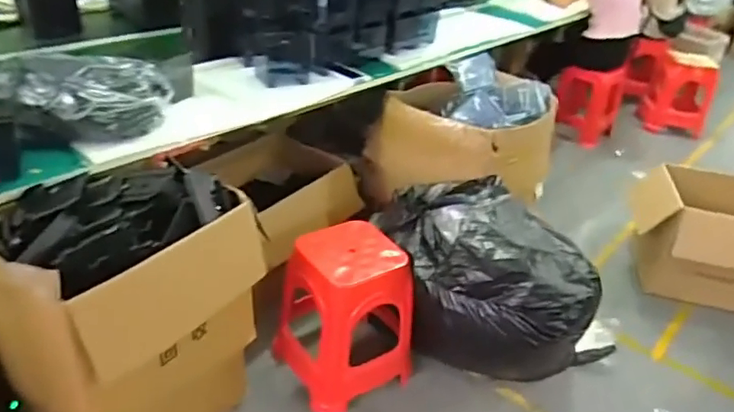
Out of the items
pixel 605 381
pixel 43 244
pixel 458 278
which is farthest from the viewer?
pixel 605 381

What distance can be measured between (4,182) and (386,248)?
1.012 m

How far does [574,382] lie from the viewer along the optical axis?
2108 mm

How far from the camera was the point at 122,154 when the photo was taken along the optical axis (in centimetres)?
150.8

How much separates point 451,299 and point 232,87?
106.4 centimetres

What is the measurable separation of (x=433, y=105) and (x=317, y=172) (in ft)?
2.038

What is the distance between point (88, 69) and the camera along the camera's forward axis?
1.509 m

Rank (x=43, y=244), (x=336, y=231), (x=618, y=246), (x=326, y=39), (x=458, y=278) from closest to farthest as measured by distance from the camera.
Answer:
(x=43, y=244) → (x=458, y=278) → (x=336, y=231) → (x=326, y=39) → (x=618, y=246)

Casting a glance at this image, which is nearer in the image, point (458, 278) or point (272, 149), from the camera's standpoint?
point (458, 278)

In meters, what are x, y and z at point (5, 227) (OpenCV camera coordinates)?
(-0.756, 0.045, 1.158)

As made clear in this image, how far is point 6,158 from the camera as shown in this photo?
1.361 m

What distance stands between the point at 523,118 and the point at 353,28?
786mm

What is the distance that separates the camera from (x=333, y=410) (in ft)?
5.513

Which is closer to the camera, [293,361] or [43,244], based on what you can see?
[43,244]

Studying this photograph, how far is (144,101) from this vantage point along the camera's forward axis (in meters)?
1.557

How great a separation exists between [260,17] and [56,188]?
1.237 m

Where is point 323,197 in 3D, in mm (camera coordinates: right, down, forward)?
(-167, -33, 2184)

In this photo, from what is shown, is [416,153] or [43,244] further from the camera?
[416,153]

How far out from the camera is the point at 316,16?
2.289 meters

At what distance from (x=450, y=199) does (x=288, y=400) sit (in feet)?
2.682

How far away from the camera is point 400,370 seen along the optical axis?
181.5 centimetres

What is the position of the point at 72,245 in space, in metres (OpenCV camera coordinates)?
(-0.548, 0.073, 1.033)

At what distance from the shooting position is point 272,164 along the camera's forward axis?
236.5 cm
